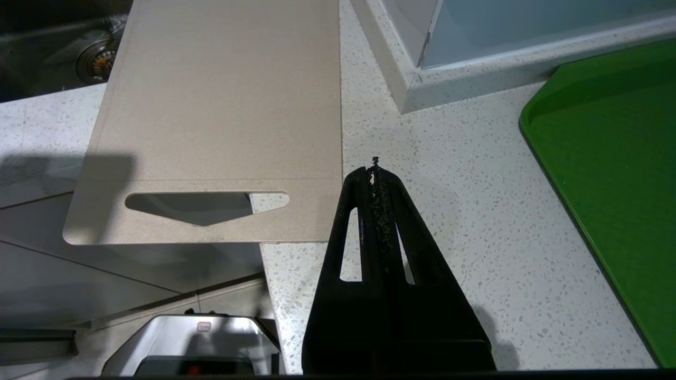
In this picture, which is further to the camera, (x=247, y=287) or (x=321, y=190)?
(x=247, y=287)

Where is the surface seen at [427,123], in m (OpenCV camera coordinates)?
(0.093, -0.071, 0.355)

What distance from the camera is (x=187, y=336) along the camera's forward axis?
0.86m

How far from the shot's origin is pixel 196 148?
33.9 cm

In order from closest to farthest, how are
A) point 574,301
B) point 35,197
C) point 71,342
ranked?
point 574,301, point 35,197, point 71,342

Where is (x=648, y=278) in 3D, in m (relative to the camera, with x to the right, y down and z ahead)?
(0.271, 0.076, 0.295)

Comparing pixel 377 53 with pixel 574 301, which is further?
pixel 377 53

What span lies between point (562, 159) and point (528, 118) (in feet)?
0.17

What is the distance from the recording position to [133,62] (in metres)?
0.38

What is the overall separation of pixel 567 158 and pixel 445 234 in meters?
0.16

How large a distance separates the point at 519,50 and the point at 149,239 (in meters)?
0.40

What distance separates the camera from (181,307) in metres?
1.14

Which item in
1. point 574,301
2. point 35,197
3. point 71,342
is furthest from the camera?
point 71,342

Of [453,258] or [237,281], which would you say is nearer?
[453,258]

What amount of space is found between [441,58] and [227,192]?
0.781 feet

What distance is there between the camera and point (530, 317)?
0.926ft

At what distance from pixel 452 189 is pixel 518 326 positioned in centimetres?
12.9

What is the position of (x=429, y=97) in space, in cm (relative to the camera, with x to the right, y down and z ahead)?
(9.3, -9.5, 34.7)

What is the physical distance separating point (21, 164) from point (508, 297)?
47.5 cm

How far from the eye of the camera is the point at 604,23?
13.58 inches

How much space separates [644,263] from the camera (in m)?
0.30

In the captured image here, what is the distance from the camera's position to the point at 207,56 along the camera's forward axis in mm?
384

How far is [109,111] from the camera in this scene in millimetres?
355
